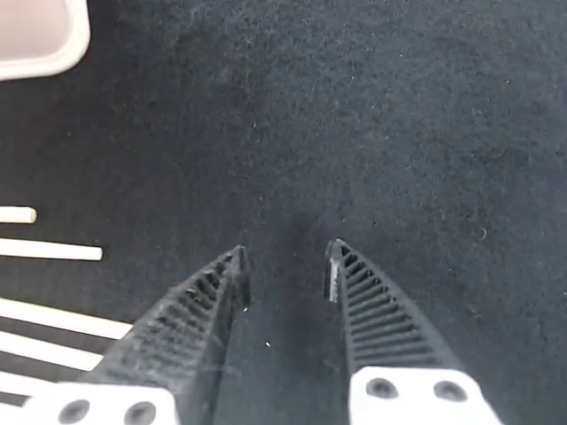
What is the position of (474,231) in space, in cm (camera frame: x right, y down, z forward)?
(7.8, 1.0, 16.0)

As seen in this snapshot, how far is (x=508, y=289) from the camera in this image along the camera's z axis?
0.512ft

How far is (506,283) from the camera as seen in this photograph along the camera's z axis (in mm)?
157

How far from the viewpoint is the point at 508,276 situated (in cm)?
15.7

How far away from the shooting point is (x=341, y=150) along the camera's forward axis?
0.540ft

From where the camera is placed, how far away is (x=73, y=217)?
6.14 inches

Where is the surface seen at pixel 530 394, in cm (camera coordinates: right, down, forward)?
(9.4, 7.0, 15.0)

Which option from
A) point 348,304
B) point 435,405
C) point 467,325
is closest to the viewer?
point 435,405

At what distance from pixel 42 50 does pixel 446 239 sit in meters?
0.178

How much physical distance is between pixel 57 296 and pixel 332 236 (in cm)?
10.6

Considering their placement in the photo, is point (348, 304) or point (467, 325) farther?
point (467, 325)

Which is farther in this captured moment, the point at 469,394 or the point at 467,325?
the point at 467,325

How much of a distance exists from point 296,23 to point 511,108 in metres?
0.097

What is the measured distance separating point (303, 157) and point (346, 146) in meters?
0.018

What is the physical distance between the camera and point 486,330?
15.4 centimetres

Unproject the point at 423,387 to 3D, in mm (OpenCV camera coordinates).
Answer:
(28, 35, 77)

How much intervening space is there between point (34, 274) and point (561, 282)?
0.661 ft

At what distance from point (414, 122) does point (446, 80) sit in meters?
0.024

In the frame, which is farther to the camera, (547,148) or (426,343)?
(547,148)

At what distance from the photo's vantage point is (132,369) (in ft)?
0.274

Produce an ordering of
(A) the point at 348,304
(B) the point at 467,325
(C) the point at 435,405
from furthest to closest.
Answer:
(B) the point at 467,325, (A) the point at 348,304, (C) the point at 435,405

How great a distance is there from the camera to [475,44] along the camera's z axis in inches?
6.84

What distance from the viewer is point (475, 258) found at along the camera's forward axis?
0.158 meters
